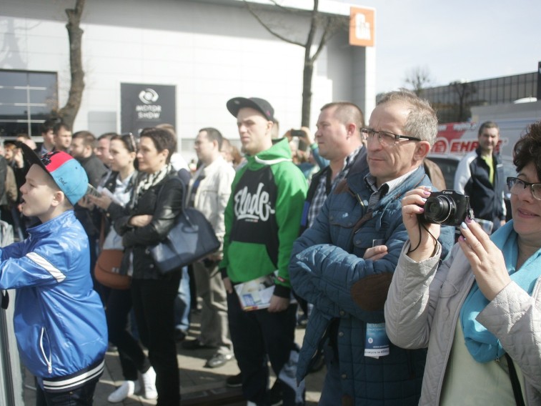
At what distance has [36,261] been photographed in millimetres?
2425

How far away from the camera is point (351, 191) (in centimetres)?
235

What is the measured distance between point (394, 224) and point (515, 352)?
31.1 inches

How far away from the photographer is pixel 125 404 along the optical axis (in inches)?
151

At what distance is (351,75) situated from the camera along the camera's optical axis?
79.4ft

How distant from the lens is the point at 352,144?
3353mm

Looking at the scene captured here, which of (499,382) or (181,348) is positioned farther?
(181,348)

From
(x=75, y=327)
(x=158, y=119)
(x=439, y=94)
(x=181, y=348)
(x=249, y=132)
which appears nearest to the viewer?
(x=75, y=327)

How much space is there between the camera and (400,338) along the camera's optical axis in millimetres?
1803

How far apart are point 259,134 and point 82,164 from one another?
3.34m

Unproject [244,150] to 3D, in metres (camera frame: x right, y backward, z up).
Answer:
(-0.21, -3.80, 0.41)

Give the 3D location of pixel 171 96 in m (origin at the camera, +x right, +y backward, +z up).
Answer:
(-3.78, -18.70, 4.07)

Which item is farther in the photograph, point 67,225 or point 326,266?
point 67,225

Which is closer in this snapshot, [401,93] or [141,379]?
[401,93]

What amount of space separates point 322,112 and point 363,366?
71.7 inches

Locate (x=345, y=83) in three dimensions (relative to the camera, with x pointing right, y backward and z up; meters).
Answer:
(3.71, -24.19, 5.92)

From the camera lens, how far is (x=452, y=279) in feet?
5.67

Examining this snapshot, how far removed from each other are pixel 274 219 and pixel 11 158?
9.19m

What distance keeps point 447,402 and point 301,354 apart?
0.83m

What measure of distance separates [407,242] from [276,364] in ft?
6.40

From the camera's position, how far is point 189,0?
65.6 ft

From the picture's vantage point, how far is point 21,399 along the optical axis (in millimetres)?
3055

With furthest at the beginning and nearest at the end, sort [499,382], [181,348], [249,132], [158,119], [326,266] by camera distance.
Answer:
[158,119] > [181,348] > [249,132] > [326,266] > [499,382]
